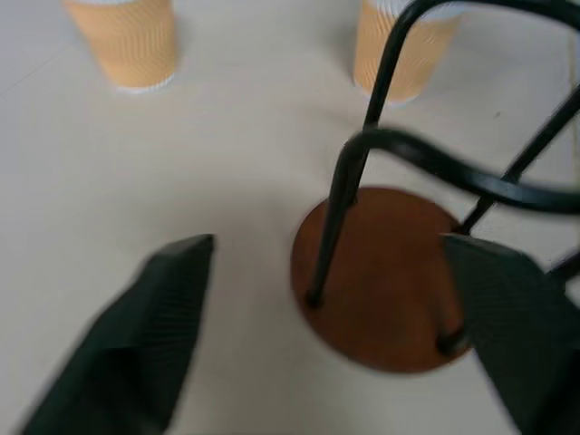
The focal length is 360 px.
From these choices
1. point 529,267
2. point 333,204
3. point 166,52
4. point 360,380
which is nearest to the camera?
point 529,267

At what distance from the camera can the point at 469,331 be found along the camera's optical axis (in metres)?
0.089

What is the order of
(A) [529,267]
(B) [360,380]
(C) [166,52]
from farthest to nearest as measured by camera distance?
(C) [166,52] > (B) [360,380] > (A) [529,267]

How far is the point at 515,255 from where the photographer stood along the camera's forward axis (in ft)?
0.253

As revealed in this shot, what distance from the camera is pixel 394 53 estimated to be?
0.458ft

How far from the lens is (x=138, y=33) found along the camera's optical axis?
227 mm

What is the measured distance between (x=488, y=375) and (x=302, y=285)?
0.116 metres

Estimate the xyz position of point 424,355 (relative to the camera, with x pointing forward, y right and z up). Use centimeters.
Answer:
(17.0, 6.4, -6.5)

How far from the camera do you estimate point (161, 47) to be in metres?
0.246

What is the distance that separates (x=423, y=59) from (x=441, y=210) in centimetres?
10.5

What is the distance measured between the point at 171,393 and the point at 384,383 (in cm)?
12.5

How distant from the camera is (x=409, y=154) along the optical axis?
0.076 metres

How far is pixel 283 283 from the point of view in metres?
0.193

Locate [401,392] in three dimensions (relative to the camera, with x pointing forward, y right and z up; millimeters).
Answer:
(165, 52, -81)

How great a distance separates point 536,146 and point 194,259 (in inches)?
5.88

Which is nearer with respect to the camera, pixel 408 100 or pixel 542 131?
pixel 542 131

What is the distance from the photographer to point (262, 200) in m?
0.221

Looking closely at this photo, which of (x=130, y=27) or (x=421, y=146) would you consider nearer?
(x=421, y=146)

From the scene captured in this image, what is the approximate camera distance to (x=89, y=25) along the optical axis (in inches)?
8.67

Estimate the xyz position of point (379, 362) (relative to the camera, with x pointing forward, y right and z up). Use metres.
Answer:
(0.169, 0.042, -0.068)

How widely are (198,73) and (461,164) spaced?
260mm

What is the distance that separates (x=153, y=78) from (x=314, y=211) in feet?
0.522

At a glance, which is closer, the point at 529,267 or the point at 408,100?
the point at 529,267
